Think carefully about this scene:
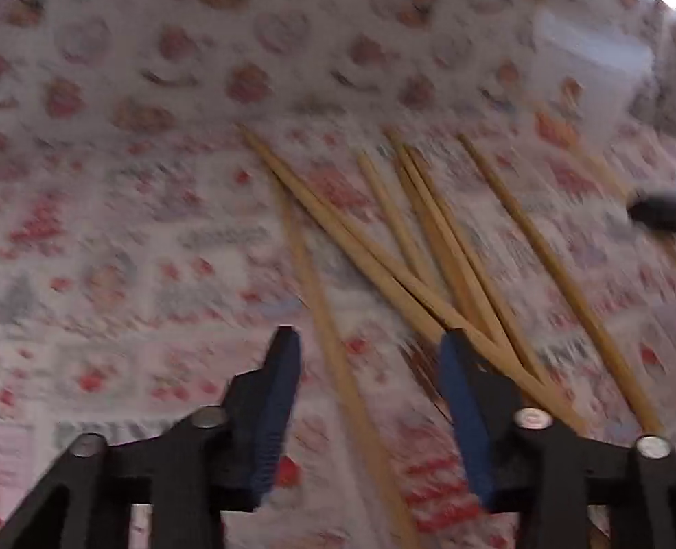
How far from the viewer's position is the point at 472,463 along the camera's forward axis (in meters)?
0.076

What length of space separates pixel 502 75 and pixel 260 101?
20.4 cm

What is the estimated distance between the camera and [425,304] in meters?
0.177

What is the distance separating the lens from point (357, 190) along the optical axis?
0.236 m

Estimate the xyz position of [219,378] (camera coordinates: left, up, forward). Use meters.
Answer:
(0.045, -0.040, 0.154)

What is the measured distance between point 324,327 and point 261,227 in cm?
6.8

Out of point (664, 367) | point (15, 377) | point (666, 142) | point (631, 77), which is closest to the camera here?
point (15, 377)

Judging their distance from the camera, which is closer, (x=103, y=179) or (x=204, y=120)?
(x=103, y=179)

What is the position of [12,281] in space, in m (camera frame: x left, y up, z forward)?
(0.169, -0.009, 0.171)

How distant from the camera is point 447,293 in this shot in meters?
0.188

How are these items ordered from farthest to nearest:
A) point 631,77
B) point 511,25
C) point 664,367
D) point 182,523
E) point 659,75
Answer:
1. point 659,75
2. point 511,25
3. point 631,77
4. point 664,367
5. point 182,523

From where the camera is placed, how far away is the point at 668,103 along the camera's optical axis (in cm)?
38.2

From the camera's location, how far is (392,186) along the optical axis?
0.240 metres

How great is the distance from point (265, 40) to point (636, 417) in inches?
11.75

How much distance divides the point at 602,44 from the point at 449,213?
0.157 metres

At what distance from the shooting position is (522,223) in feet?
0.730

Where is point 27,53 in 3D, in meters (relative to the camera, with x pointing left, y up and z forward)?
(0.202, 0.132, 0.186)

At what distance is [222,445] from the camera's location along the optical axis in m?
0.076

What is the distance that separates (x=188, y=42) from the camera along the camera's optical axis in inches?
8.89

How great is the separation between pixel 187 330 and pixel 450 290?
0.117 m

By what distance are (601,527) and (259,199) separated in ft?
0.741

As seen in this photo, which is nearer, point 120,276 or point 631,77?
point 120,276
